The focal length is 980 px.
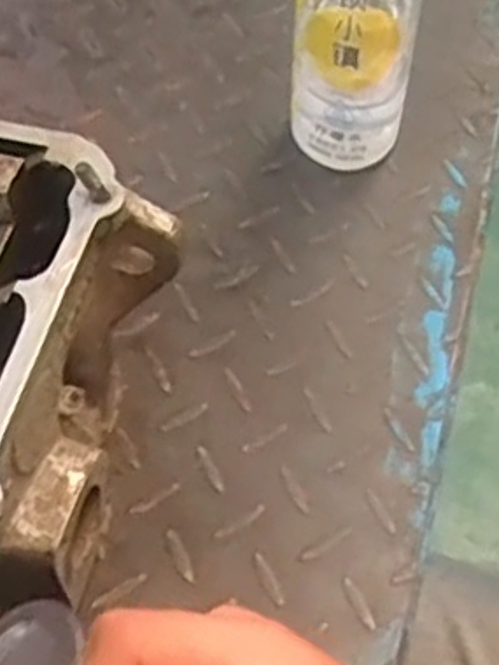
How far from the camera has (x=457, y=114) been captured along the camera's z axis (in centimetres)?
55.6

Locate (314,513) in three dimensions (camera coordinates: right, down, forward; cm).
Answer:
(2.8, 7.7, 42.7)

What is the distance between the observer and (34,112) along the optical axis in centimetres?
56.5

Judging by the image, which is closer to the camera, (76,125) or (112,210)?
(112,210)

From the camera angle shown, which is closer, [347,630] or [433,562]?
[347,630]

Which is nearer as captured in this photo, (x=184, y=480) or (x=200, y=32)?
(x=184, y=480)

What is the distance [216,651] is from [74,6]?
0.463 m

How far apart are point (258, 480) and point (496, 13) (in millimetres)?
361

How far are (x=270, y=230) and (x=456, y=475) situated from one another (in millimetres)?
735

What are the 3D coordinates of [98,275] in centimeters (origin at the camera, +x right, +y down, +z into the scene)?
(-5.7, -2.2, 38.1)

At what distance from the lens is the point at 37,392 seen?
1.101 ft

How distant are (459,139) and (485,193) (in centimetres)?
4.1

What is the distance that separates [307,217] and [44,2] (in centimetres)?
23.7

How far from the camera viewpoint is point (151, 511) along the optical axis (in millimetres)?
429

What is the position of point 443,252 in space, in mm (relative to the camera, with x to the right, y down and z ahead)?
(101, -41, 504)

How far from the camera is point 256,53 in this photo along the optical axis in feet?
1.932

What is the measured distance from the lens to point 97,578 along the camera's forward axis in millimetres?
417

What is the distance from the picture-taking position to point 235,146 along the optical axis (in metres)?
0.546

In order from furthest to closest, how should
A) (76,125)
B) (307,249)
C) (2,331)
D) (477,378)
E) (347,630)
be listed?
(477,378)
(76,125)
(307,249)
(347,630)
(2,331)

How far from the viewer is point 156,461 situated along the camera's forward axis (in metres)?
0.442

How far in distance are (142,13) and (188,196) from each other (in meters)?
0.156

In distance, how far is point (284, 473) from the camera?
0.438m

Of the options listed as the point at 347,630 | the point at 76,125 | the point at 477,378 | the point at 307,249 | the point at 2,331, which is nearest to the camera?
the point at 2,331
